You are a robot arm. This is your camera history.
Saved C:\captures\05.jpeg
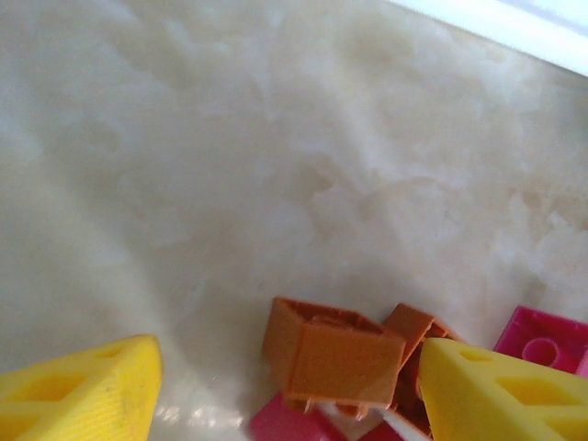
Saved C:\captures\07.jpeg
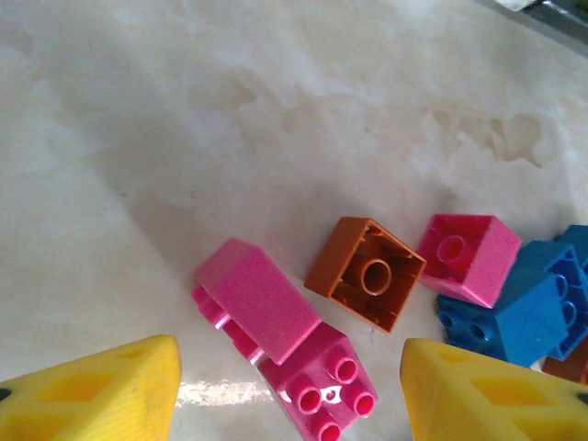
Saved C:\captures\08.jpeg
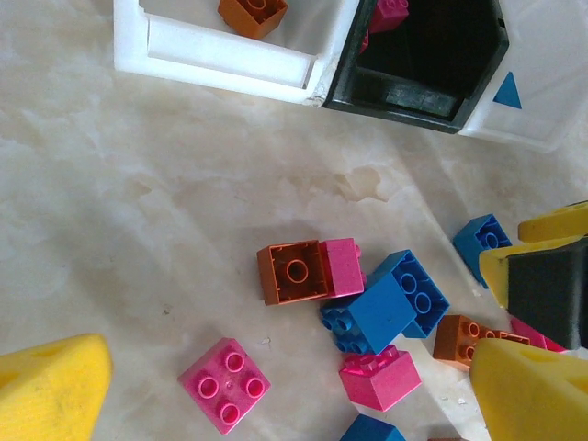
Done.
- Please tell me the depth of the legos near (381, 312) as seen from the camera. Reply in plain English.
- The z-distance from the camera to the legos near (381, 312) is 8.0 in.
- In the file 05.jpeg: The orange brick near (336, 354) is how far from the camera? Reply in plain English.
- Along the camera's viewing axis, the orange brick near (336, 354) is 3.8 in out.
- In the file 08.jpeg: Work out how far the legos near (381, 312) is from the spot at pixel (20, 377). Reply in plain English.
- Between the legos near (381, 312) and the spot at pixel (20, 377), the distance is 6.8 in.
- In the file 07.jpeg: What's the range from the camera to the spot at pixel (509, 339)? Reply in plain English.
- The depth of the spot at pixel (509, 339) is 5.7 in.
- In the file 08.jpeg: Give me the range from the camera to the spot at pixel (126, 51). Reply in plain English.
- The spot at pixel (126, 51) has a depth from the camera of 7.0 in.
